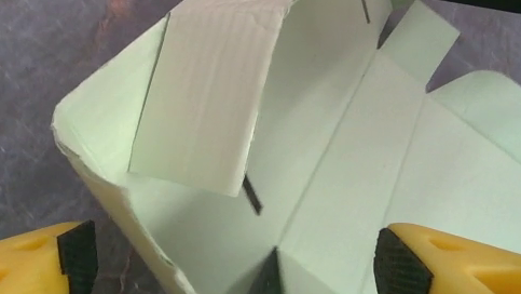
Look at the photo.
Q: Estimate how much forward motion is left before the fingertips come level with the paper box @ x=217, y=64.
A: 3.0 cm.
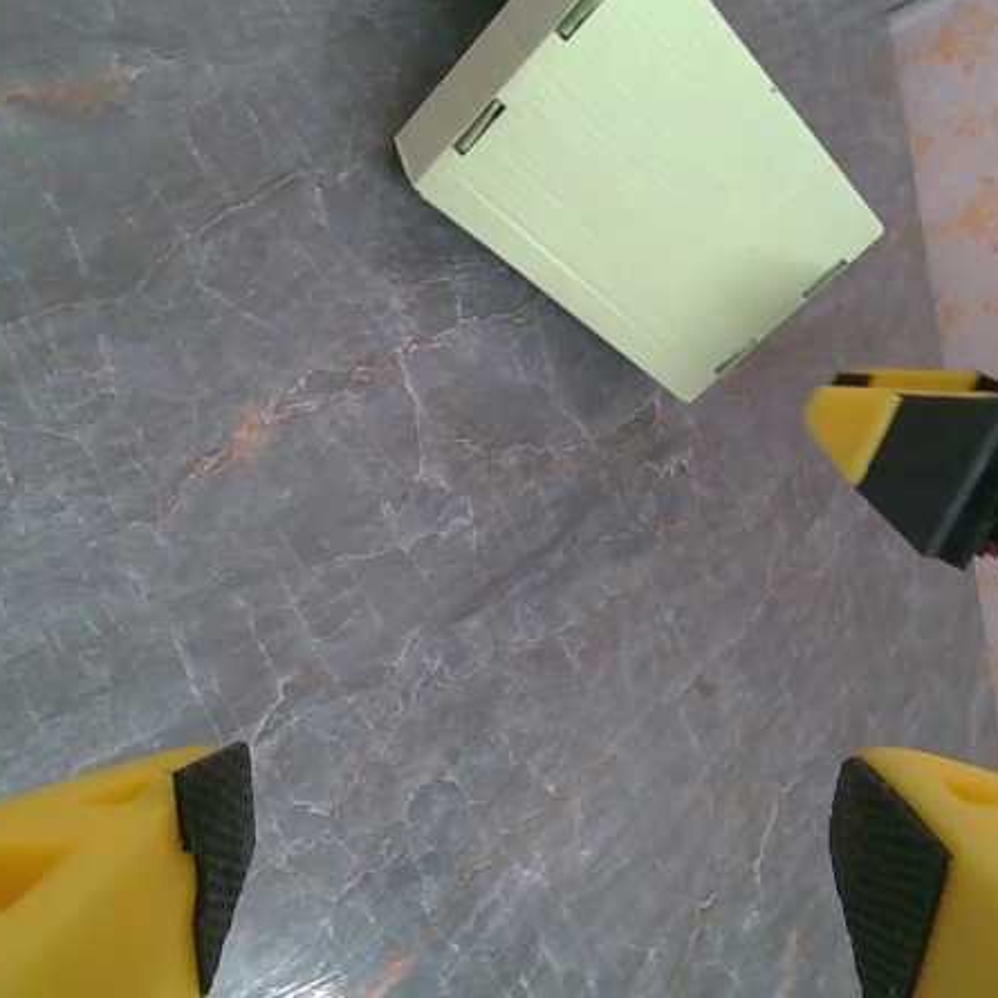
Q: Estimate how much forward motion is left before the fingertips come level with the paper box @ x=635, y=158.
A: 23.3 cm.
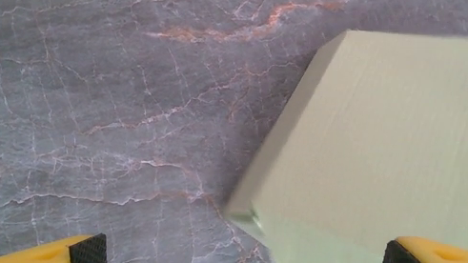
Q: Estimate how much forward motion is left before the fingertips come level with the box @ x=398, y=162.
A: 8.7 cm.
